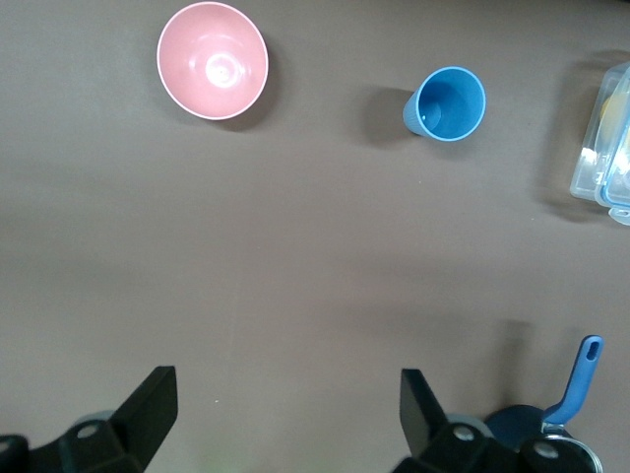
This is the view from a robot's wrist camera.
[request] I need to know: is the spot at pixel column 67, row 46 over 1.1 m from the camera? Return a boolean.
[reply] false
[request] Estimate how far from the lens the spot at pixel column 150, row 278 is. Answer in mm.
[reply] about 573 mm
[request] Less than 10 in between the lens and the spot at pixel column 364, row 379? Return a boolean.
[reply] false
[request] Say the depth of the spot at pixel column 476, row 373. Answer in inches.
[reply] about 25.2 in
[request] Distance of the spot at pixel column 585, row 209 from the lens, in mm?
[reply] about 590 mm
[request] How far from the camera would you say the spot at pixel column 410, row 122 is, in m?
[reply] about 0.509 m
